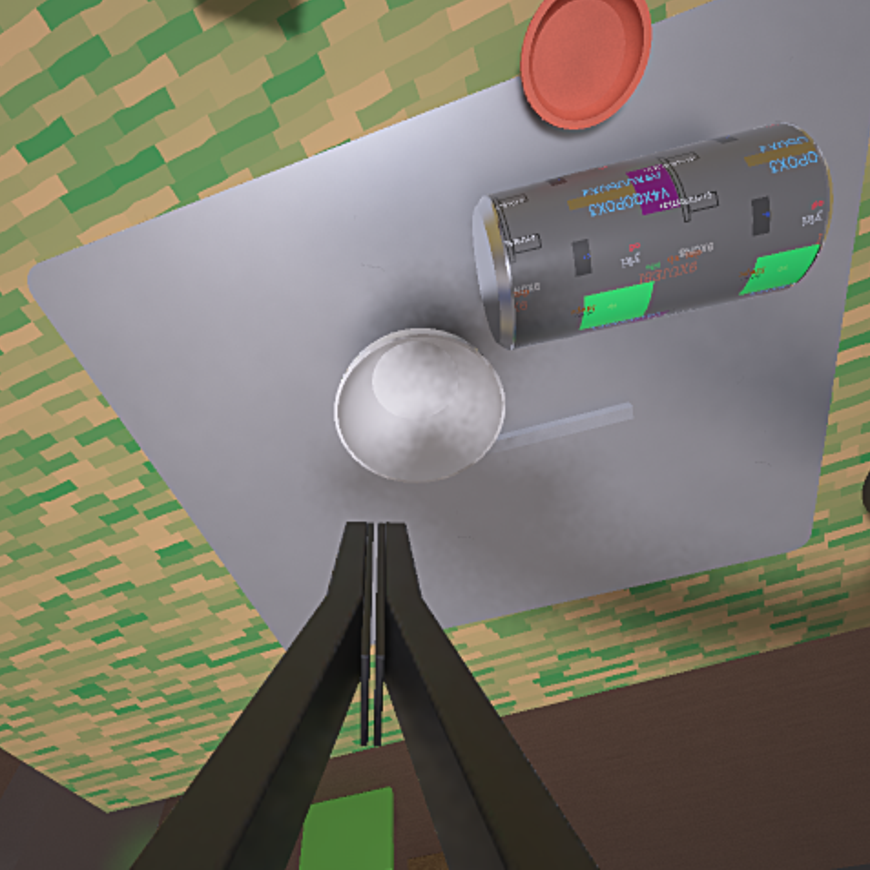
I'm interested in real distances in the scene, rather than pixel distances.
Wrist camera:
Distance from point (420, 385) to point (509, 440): 6.5 cm
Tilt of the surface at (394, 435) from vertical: 34 deg
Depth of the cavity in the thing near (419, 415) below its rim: 3.7 cm
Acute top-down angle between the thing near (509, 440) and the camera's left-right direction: 14 deg
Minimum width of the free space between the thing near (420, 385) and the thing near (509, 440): 2.4 cm
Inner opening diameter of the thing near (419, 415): 8.2 cm
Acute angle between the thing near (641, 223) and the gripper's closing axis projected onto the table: 15 deg
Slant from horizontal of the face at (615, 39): 1 deg
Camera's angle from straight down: 33 deg
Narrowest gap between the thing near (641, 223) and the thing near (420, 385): 0.8 cm
